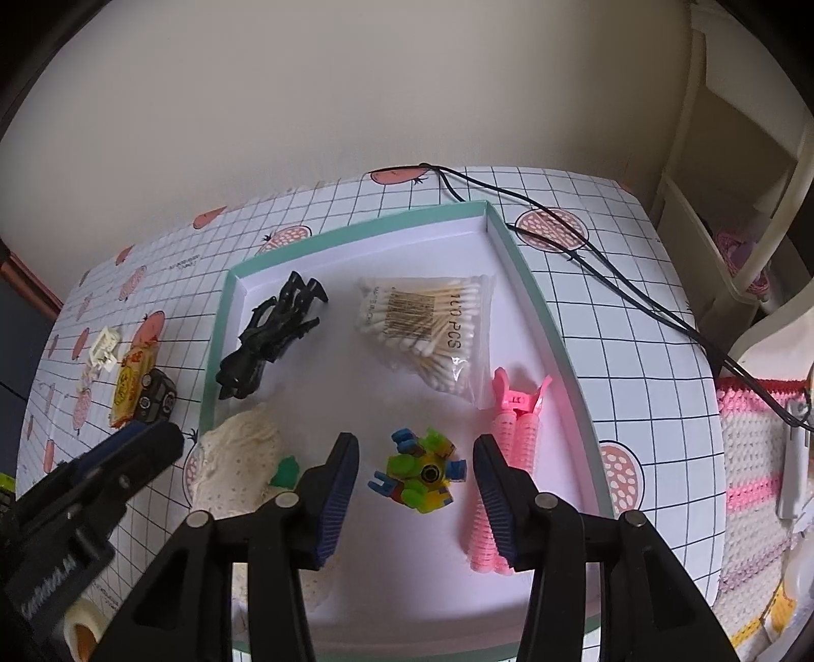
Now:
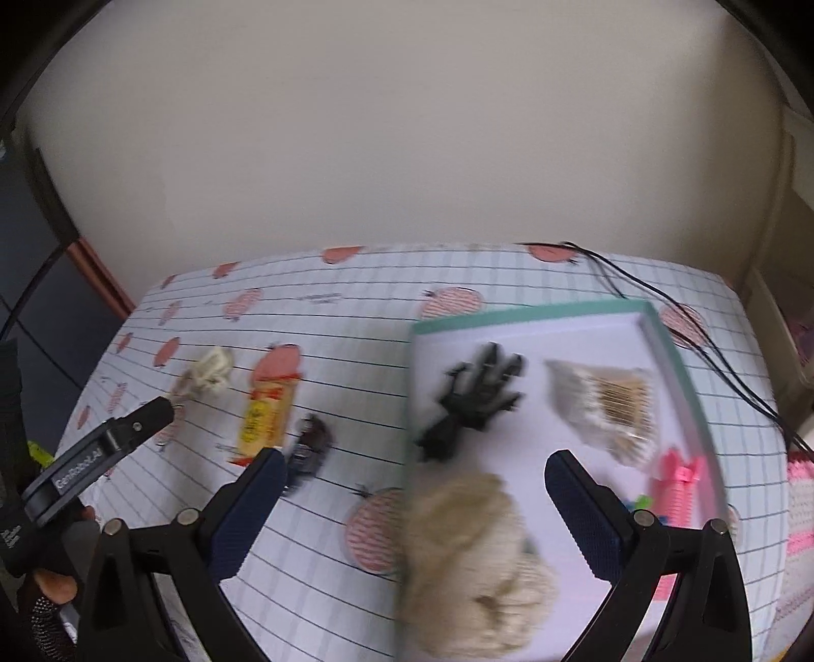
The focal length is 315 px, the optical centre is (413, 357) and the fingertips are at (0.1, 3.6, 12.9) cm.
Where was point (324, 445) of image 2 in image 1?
[164, 396]
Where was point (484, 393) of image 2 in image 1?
[279, 323]
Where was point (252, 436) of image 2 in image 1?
[120, 399]
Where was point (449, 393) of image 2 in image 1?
[249, 328]
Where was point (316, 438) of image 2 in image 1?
[154, 390]
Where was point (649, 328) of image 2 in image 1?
[493, 231]
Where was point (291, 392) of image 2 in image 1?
[151, 354]
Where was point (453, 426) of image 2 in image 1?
[248, 361]
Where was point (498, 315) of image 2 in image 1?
[312, 243]
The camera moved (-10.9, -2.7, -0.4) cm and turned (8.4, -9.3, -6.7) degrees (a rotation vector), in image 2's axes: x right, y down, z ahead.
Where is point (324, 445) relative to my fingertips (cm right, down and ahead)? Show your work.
In image 1: (164, 396)
Lens distortion: too large to triangulate
Depth ≈ 23.0 cm
Right of the camera ≈ -6.9 cm
Down from the camera ≈ 6.8 cm
Offset = (right, down, depth) - fingertips = (-6.9, 6.8, 23.0) - (0.1, 3.6, 12.9) = (-7.0, 3.2, 10.1) cm
Between the fingers? no
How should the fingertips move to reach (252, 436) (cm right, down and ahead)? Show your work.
In image 1: (120, 399)
Lens distortion: too large to triangulate
Depth ≈ 24.1 cm
Right of the camera ≈ -13.9 cm
Down from the camera ≈ 6.9 cm
Offset = (right, down, depth) - fingertips = (-13.9, 6.9, 24.1) - (0.1, 3.6, 12.9) = (-14.0, 3.3, 11.2) cm
Between the fingers? no
